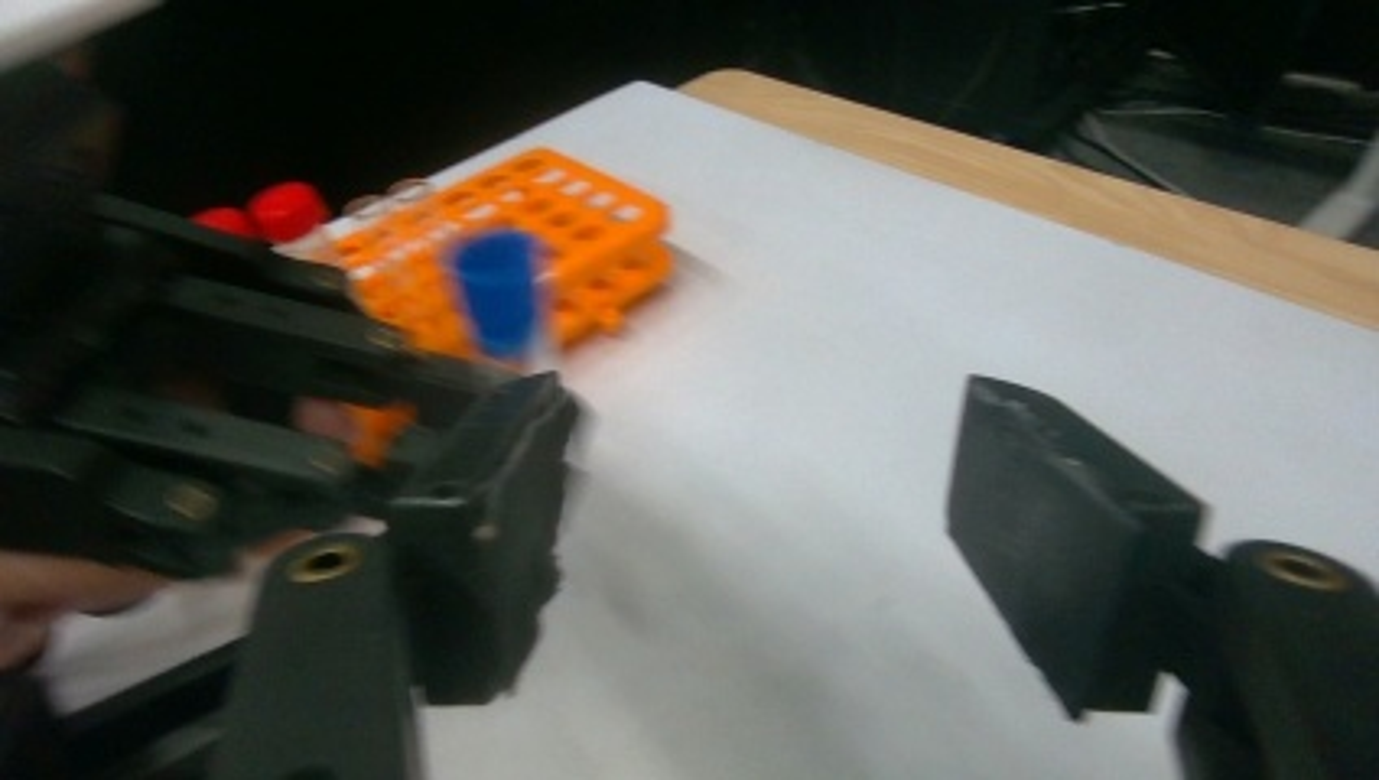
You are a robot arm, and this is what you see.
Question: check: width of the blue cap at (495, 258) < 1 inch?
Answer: yep

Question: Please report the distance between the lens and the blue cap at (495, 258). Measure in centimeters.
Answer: Estimated at 11.7 centimeters.

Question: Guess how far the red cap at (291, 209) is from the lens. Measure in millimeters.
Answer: I'd estimate 235 millimeters.

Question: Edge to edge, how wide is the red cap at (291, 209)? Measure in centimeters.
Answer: Best guess: 2.2 centimeters.

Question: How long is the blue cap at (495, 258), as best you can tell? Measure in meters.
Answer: close to 0.021 meters

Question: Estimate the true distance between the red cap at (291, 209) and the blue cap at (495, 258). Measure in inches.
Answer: Close to 6.3 inches.

